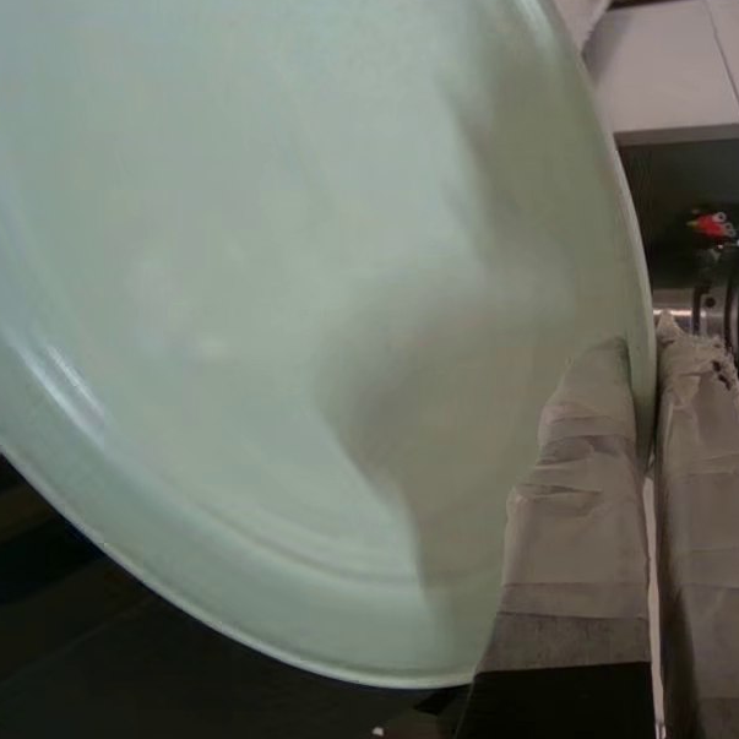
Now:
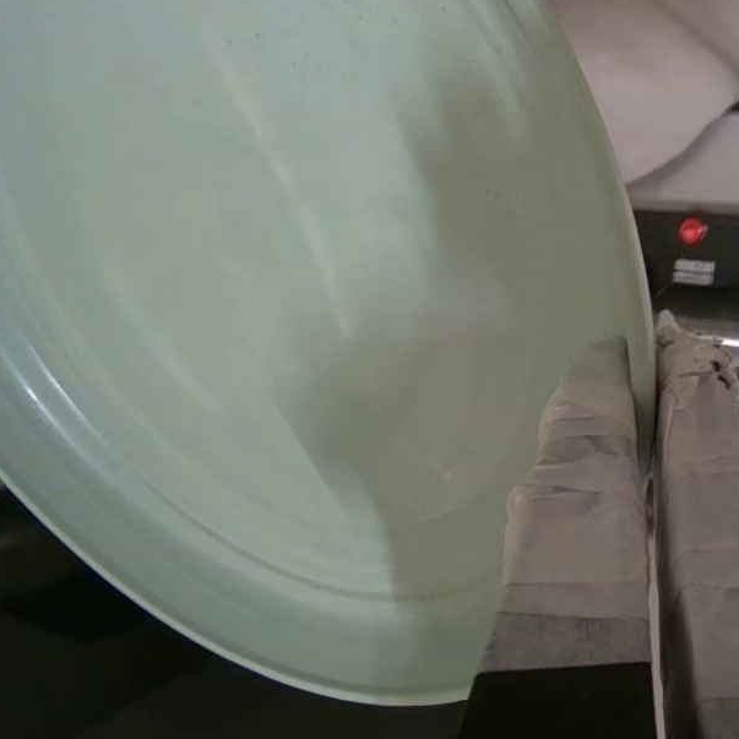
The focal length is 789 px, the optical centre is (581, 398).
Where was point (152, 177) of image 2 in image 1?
out of view
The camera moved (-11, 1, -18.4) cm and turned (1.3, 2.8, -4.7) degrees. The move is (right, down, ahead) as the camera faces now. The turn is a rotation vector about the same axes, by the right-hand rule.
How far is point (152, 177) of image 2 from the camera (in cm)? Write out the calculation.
In image 1: out of view, so can't triangulate
Estimated depth ≈ 19.2 cm
